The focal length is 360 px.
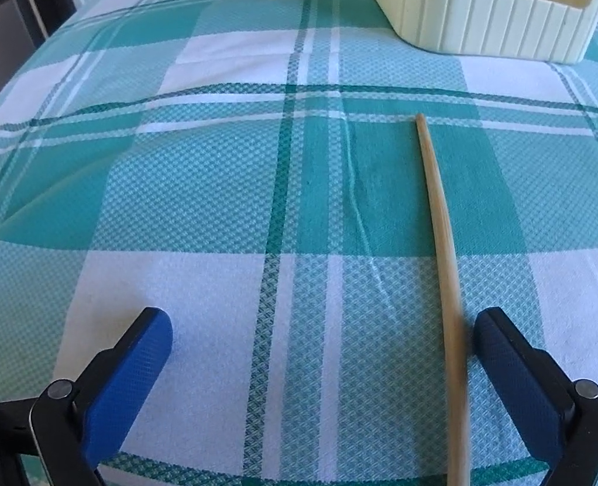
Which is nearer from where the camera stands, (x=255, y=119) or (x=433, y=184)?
(x=433, y=184)

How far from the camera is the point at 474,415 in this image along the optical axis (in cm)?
9.3

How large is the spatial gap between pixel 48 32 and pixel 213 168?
748 millimetres

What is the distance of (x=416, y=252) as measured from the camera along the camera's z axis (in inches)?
4.83

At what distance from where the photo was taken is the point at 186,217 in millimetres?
136

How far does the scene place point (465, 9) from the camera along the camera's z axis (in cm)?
15.7

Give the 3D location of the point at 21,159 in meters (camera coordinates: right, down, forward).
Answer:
(-0.168, -0.045, 0.166)

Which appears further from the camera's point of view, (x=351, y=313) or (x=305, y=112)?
(x=305, y=112)

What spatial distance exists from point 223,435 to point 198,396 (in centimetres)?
1.4

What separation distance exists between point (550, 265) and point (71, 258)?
0.629 feet

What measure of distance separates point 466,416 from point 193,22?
11.36 inches

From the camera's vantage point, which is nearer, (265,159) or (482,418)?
(482,418)

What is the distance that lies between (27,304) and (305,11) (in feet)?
0.816

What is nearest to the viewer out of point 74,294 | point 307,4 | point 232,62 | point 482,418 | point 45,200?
point 482,418

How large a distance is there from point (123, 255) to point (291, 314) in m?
0.070

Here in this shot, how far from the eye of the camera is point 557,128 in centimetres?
15.0

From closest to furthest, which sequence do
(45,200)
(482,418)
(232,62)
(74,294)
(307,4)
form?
(482,418) → (74,294) → (45,200) → (232,62) → (307,4)

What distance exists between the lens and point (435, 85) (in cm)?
17.0

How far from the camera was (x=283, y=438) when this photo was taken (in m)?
0.095

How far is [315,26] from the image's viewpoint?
208mm

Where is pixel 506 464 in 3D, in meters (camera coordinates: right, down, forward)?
(0.062, 0.070, 0.082)

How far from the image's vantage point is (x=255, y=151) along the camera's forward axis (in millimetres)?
150

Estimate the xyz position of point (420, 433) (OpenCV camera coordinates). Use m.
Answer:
(0.035, 0.057, 0.092)
